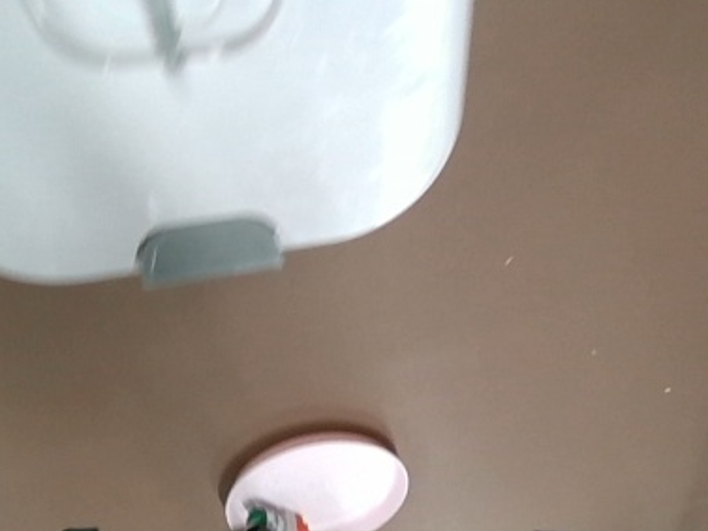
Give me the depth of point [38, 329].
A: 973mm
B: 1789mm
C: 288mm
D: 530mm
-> D: 530mm
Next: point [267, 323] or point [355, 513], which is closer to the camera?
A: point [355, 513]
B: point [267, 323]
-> B: point [267, 323]
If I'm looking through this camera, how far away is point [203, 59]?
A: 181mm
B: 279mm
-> B: 279mm
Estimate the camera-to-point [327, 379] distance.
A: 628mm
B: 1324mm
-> A: 628mm
